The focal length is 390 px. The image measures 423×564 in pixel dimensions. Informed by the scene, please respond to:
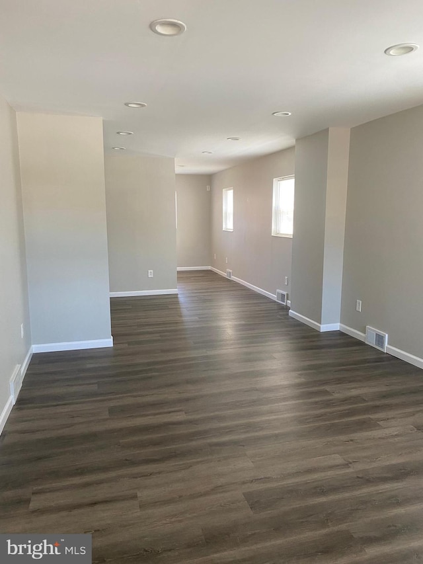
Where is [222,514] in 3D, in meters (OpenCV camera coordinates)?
(0.05, 1.16, 1.96)

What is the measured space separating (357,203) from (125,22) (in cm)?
339

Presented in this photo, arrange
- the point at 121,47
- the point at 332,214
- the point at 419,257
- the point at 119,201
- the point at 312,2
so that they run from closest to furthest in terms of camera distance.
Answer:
the point at 312,2 → the point at 121,47 → the point at 419,257 → the point at 332,214 → the point at 119,201

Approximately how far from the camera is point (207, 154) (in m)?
6.77

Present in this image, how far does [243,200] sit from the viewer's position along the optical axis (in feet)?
26.4

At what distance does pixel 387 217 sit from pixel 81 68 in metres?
3.21

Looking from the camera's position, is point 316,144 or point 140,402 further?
point 316,144

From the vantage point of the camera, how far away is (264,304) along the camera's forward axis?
261 inches

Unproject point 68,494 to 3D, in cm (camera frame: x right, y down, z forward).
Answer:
(-76, 113, 209)

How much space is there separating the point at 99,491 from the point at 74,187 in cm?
303

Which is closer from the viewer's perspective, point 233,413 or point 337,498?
point 337,498

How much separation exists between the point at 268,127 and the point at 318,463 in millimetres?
3641

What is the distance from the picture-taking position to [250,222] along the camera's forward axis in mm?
7723

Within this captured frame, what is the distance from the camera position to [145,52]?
7.96ft

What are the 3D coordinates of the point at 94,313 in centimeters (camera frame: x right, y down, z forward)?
(-131, 35, 439)

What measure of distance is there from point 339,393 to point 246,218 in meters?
5.11

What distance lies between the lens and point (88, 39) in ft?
7.38

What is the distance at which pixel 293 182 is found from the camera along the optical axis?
6137 mm

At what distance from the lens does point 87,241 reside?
425 cm

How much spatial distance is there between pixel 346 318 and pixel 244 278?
3.49 m

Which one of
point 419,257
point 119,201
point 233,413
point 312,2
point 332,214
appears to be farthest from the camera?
point 119,201

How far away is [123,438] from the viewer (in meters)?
2.64

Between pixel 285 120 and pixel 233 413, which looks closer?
pixel 233 413
